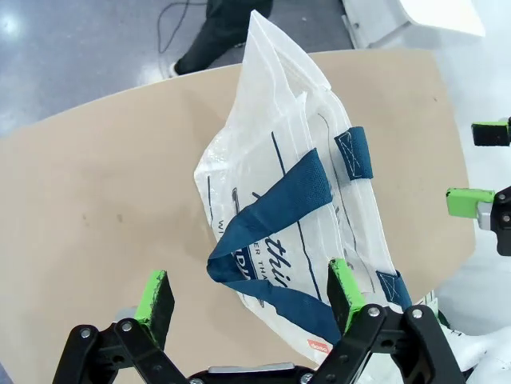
Q: how long the blue strap at x=352, y=143 is?
Options: 0.035 m | 0.014 m | 0.022 m | 0.056 m
A: 0.035 m
Q: If I'm looking through this camera, how far away is the blue strap at x=352, y=143?
Options: 0.191 m | 0.110 m
A: 0.191 m
